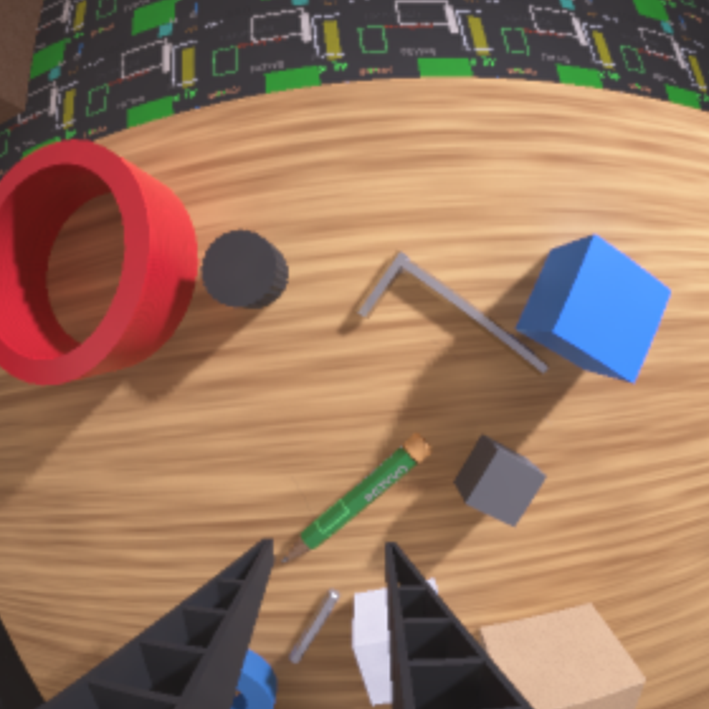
How distant is the cube seen at (596, 307) from the gripper fingertips? Reply in plain English.
Roughly 12.5 cm.

State the gripper-frame displacement from the fingertips to the box seen at (570, 674). Reply in plain English.
It's 10.7 cm to the right, 7.9 cm down and 1.2 cm forward.

The roll of tape seen at (26, 254), left or right of the fingertips, and how much? Reply in plain English.
Approximately 14.5 cm to the left.

Are my finger tips less than 6.1 cm off from the cap seen at (244, 269)? Answer yes or no.
No.

Before approaching the hex key seen at (451, 302), how far must I move horizontally and vertically to be lined up? Reply in plain English.
Roughly 4.6 cm to the right and 8.0 cm up.

